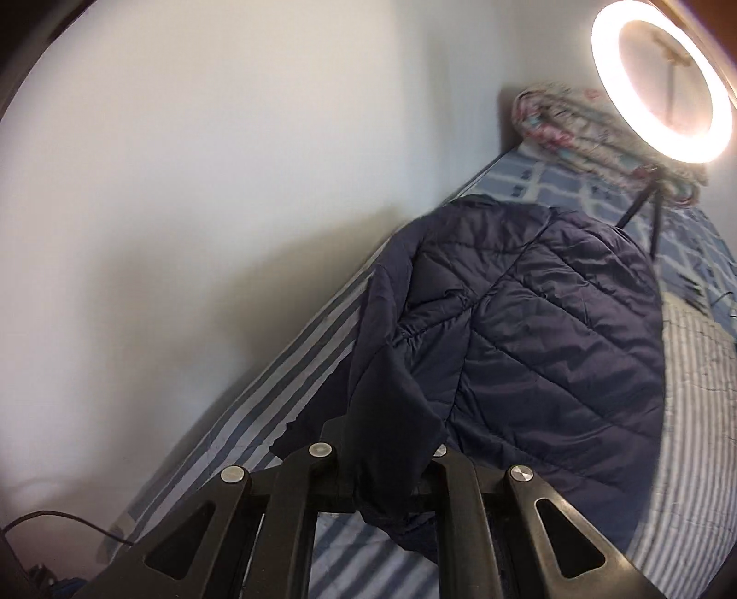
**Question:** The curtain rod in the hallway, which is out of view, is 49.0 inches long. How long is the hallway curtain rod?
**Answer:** 49.0 inches

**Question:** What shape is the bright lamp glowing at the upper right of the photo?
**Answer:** A ring

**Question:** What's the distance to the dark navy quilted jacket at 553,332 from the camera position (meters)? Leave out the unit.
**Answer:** 0.246

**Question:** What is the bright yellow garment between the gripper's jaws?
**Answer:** The garment is not bright yellow; it is a dark navy quilted jacket.

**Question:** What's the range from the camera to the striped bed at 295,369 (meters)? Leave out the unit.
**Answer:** 0.283

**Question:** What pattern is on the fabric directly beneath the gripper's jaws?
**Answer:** The fabric has dark and light stripes.

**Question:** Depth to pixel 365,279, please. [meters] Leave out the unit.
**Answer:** 0.364

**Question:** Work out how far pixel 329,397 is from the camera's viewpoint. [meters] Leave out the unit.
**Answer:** 0.223

